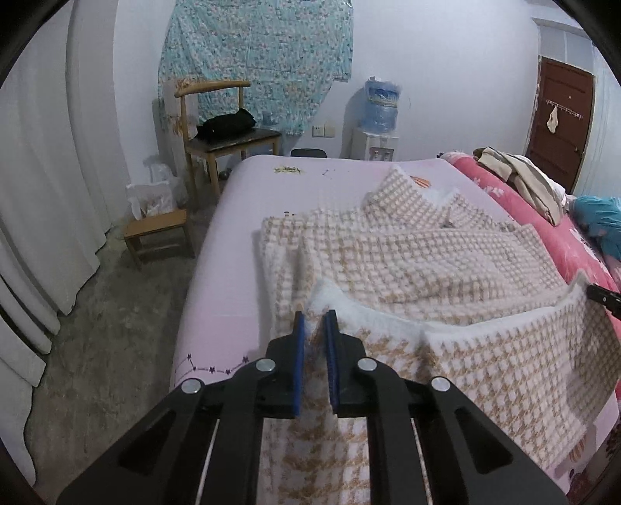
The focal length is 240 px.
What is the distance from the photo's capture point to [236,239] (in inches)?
11.39

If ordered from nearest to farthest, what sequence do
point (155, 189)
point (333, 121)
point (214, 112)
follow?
point (155, 189), point (214, 112), point (333, 121)

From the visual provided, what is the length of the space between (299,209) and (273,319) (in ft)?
0.67

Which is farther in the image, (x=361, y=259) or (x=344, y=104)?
(x=344, y=104)

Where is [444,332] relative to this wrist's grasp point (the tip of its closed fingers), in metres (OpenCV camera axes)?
(0.094, 0.015, 0.012)

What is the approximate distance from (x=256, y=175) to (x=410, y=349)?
411 mm

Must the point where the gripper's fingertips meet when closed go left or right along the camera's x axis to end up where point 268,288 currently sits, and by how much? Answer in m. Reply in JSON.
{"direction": "left", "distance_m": 0.039}

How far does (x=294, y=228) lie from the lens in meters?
0.27

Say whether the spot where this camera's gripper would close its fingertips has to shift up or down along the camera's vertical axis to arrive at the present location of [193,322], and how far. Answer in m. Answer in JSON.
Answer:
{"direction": "down", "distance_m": 0.024}

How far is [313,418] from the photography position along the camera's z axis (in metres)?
0.11

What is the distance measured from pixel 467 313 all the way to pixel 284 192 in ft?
1.06

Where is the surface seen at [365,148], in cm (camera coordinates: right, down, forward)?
(37.6, -76.4, 146.9)

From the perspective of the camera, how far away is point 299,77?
4.108 feet

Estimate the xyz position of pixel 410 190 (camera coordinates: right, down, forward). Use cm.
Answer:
(16.1, -11.3, 34.7)

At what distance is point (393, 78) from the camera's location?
1265 mm

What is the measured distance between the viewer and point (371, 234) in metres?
0.25

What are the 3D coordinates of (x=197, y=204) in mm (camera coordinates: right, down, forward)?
(-653, -324, 1250)

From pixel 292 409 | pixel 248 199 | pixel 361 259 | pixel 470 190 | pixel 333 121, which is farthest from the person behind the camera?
pixel 333 121

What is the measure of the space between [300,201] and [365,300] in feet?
0.75

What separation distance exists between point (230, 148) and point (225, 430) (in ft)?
3.40

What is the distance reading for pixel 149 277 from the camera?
2.739 ft

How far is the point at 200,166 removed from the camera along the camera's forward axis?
138.5 centimetres

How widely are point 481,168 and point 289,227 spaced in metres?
0.61

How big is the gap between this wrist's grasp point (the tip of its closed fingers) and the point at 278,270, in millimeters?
99

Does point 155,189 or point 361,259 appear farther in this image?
point 155,189

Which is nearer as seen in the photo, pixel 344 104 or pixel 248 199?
pixel 248 199

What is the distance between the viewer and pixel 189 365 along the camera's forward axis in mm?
167
